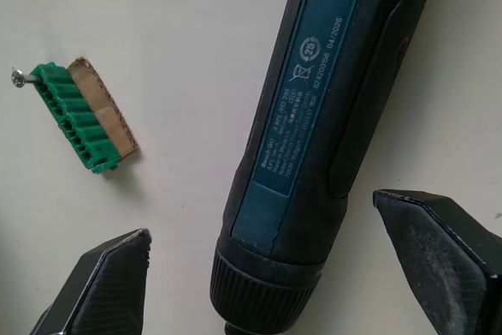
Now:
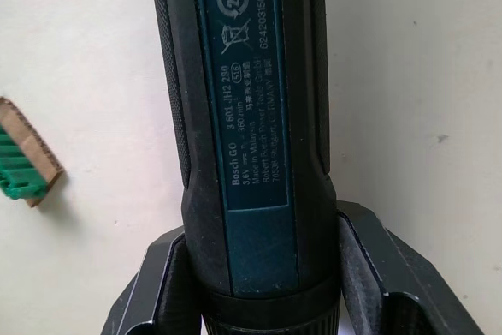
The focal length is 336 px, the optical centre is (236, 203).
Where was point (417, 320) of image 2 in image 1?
on the gripper
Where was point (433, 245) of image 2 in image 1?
hidden
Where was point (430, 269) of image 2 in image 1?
on the gripper
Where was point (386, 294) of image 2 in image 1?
on the gripper
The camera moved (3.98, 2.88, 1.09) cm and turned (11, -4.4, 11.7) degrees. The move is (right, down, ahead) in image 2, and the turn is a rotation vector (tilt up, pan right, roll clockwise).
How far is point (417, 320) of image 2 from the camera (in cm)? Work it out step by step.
Same point in image 1: it moves with the camera, so can't triangulate
Depth ≈ 5.8 cm
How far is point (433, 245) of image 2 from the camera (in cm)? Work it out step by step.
Same point in image 1: hidden, so can't triangulate
Depth ≈ 10.3 cm
